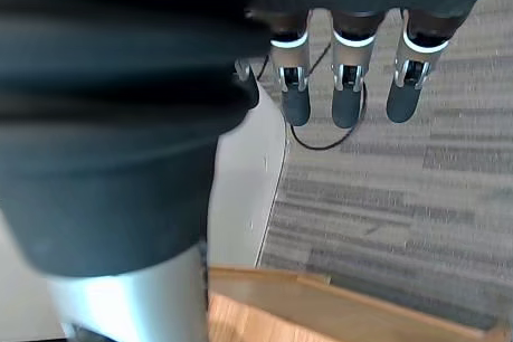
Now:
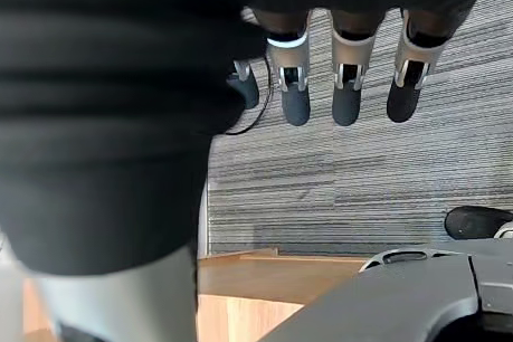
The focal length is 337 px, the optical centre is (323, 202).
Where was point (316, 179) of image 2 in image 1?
[390, 217]
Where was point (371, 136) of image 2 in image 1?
[461, 189]
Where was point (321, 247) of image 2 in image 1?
[379, 290]
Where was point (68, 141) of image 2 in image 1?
on the gripper
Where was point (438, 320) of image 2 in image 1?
out of view
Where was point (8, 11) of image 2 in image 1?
on the gripper
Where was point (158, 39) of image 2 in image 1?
on the gripper
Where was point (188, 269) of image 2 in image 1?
on the gripper
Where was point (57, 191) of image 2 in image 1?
on the gripper
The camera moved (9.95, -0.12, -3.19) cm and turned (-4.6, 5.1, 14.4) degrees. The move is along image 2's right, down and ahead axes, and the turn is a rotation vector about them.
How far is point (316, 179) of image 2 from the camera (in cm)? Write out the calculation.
Match in image 1: (390, 217)
Lens distortion: small
With the camera's turn undone = (390, 217) rotated by (4.6, -5.1, -14.4) degrees = (358, 177)
Parallax in x = 358 - 316 = 42 px
Pixels from centre = 358 - 323 = 35 px
Depth = (focal length * move right - pixels from centre * move ahead) / parallax = (337 * 9.95 - 35 * (-3.19)) / 42 = (3353.15 - (-111.65)) / 42 = 3464.8 / 42 = 82.5 cm
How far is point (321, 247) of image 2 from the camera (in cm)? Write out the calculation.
Match in image 1: (379, 290)
Lens distortion: small
With the camera's turn undone = (379, 290) rotated by (4.6, -5.1, -14.4) degrees = (364, 249)
Parallax in x = 364 - 321 = 43 px
Pixels from centre = 364 - 323 = 41 px
Depth = (focal length * move right - pixels from centre * move ahead) / parallax = (337 * 9.95 - 41 * (-3.19)) / 43 = (3353.15 - (-130.79)) / 43 = 3483.94 / 43 = 81.0 cm
